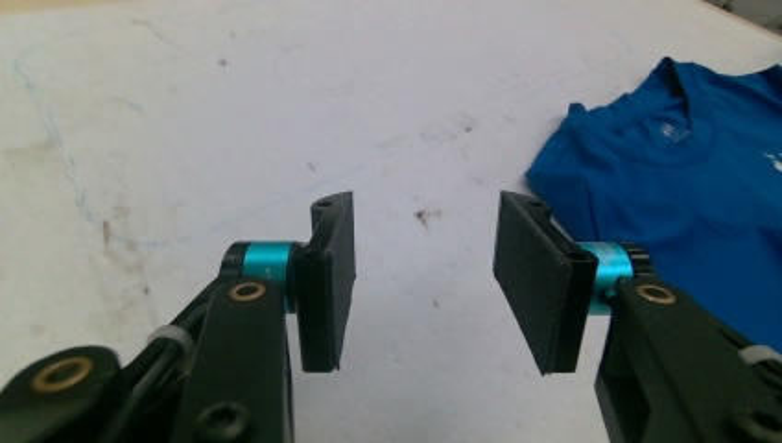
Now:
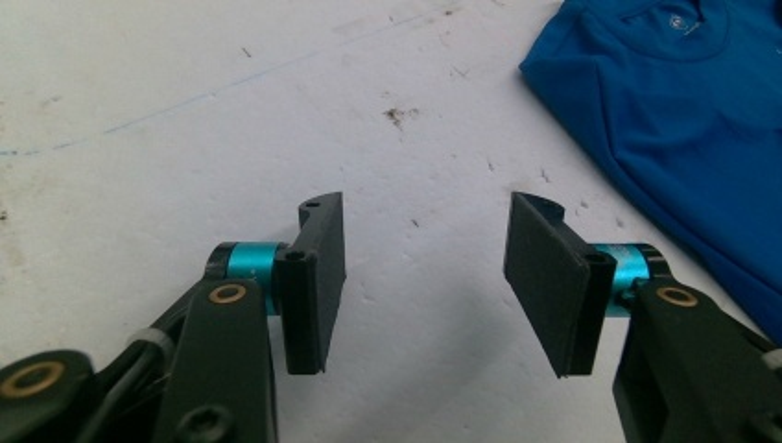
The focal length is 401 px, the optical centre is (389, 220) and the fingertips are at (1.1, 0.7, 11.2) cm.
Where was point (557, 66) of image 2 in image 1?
[553, 178]
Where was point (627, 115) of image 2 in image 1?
[613, 217]
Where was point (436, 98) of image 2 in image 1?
[456, 201]
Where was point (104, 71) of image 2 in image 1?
[212, 183]
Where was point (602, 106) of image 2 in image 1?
[590, 211]
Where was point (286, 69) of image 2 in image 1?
[340, 179]
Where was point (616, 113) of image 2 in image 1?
[602, 216]
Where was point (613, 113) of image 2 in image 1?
[599, 216]
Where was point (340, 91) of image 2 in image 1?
[380, 196]
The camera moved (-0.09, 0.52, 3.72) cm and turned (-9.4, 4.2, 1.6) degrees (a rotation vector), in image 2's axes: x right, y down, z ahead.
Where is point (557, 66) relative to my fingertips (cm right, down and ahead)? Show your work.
Same point in image 1: (553, 178)
Lens distortion: small
Corrected for the turn = (553, 178) rotated by (9.4, -4.2, -1.6) degrees = (522, 108)
Disparity in y = 108 - 66 = 42 px
Pixels from centre = 108 - 220 = -112 px
Depth = (focal length * move down - pixels from centre * move ahead) / disparity = (401 * 0.52 - (-112) * 3.72) / 42 = (208.52 - (-416.64)) / 42 = 625.16 / 42 = 14.9 cm
Right of the camera = (x - centre x) * depth / focal length = (557 - 389) * 14.9 / 401 = 6.2 cm
Down from the camera = (y - centre y) * depth / focal length = (66 - 220) * 14.9 / 401 = -5.7 cm
Offset = (right, down, depth) - fingertips = (6.2, -5.7, 14.9) - (1.1, 0.7, 11.2) = (5.1, -6.4, 3.7) cm
Between the fingers? no
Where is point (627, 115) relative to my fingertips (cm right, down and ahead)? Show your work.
Same point in image 1: (613, 217)
Lens distortion: small
Corrected for the turn = (613, 217) rotated by (9.4, -4.2, -1.6) degrees = (578, 146)
Disparity in x = 578 - 627 = -49 px
Pixels from centre = 578 - 389 = 189 px
Depth = (focal length * move right - pixels from centre * move ahead) / disparity = (401 * (-0.09) - 189 * 3.72) / (-49) = (-36.09 - 703.08) / (-49) = -739.17 / (-49) = 15.1 cm
Right of the camera = (x - centre x) * depth / focal length = (627 - 389) * 15.1 / 401 = 9.0 cm
Down from the camera = (y - centre y) * depth / focal length = (115 - 220) * 15.1 / 401 = -4.0 cm
Offset = (right, down, depth) - fingertips = (9.0, -4.0, 15.1) - (1.1, 0.7, 11.2) = (7.9, -4.7, 3.9) cm
Between the fingers? no
